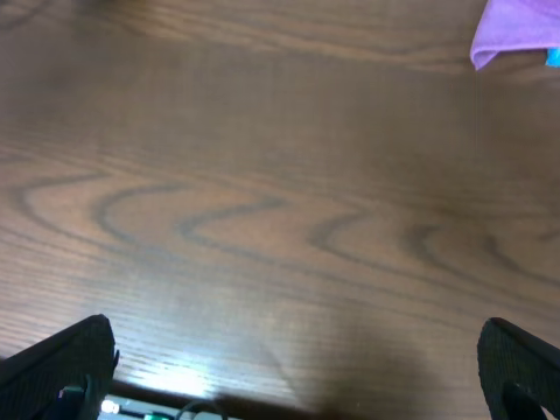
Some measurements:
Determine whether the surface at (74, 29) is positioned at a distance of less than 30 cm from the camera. No.
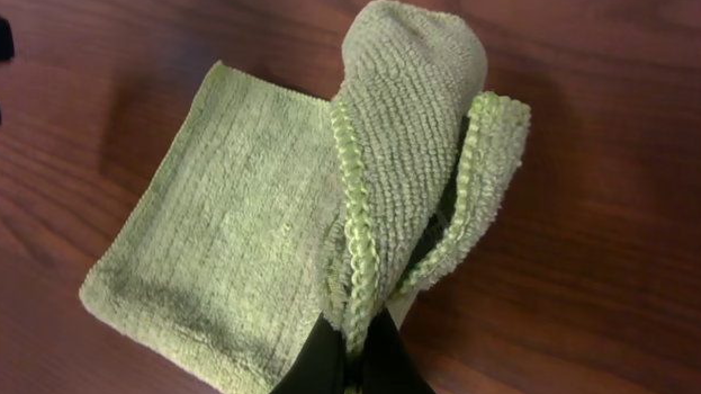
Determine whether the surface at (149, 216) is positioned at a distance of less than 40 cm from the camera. Yes.
